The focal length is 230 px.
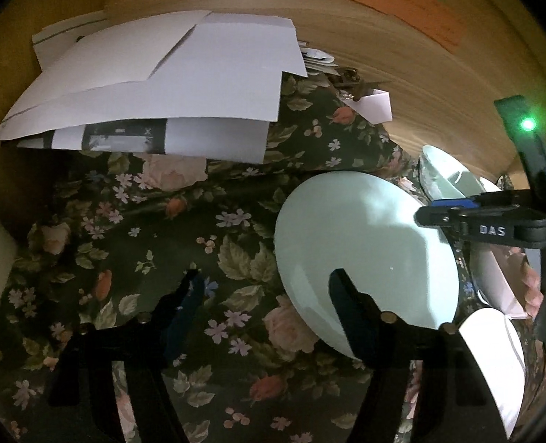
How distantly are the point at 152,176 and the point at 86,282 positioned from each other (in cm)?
9.8

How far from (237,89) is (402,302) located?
0.614 ft

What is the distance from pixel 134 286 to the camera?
12.9 centimetres

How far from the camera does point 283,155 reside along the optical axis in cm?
15.9

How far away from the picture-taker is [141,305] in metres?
0.123

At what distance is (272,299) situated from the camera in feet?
0.479

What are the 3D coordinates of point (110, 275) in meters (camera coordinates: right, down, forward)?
(-0.118, 0.041, 0.129)

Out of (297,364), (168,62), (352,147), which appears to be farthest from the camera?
(352,147)

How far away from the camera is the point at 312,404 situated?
0.101 m

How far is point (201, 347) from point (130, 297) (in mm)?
59

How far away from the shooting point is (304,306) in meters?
0.133

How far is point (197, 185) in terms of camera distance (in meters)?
0.168

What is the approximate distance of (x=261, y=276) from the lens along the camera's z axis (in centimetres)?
15.5

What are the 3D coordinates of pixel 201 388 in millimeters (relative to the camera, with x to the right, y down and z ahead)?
(-40, 98, 99)

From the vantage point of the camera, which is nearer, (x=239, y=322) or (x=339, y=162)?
(x=239, y=322)

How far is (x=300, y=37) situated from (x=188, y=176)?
0.664ft

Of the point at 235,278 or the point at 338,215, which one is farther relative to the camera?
the point at 338,215

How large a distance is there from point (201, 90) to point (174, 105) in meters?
0.011

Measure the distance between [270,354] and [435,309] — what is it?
14.4 centimetres

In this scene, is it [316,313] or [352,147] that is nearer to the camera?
[316,313]

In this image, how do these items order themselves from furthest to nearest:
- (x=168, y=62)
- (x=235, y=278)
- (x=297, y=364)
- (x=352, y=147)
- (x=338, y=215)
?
(x=338, y=215), (x=352, y=147), (x=235, y=278), (x=297, y=364), (x=168, y=62)

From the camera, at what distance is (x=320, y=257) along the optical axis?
17.1 cm

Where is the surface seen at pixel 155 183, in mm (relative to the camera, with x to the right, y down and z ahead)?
(-84, -27, 144)
